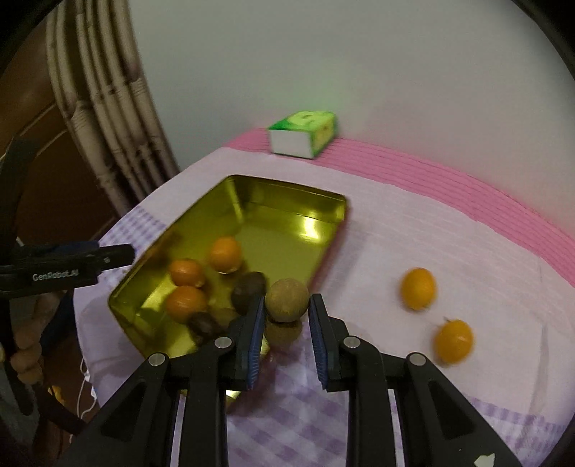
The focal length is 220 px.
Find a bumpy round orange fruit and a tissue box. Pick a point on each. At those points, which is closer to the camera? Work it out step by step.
Bumpy round orange fruit: at (224, 257), depth ≈ 21.8 cm
Tissue box: at (302, 133), depth ≈ 35.9 cm
Comparison: 21.8 < 35.9
Closer to the camera: bumpy round orange fruit
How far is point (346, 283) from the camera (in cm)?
21.0
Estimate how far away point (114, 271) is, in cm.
26.3
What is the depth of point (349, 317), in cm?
18.7
